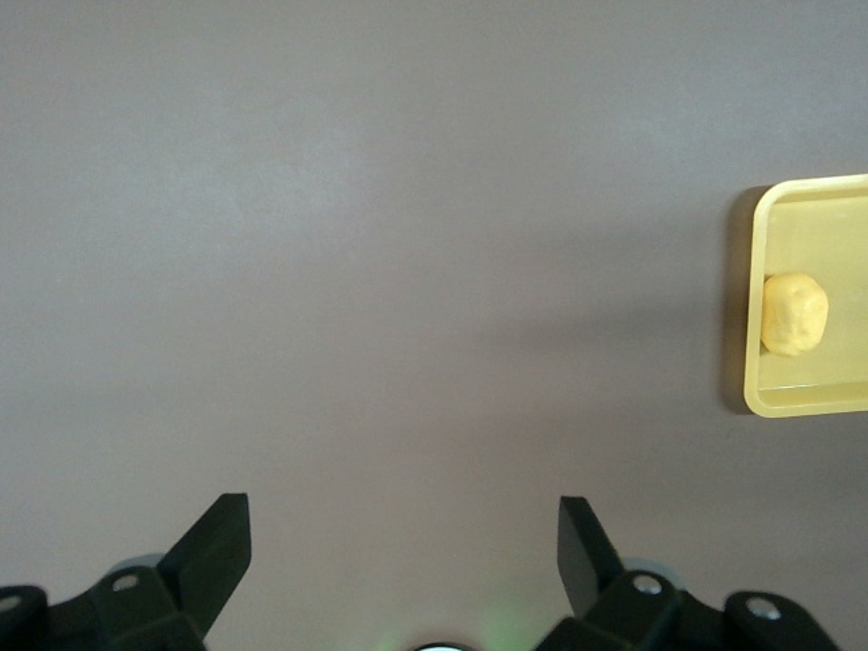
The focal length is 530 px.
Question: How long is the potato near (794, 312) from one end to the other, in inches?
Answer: Maybe 3.5 inches.

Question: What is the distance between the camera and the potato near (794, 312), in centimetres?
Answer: I'd estimate 55.0 centimetres.

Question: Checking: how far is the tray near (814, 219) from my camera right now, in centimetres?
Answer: 56.5 centimetres or so.

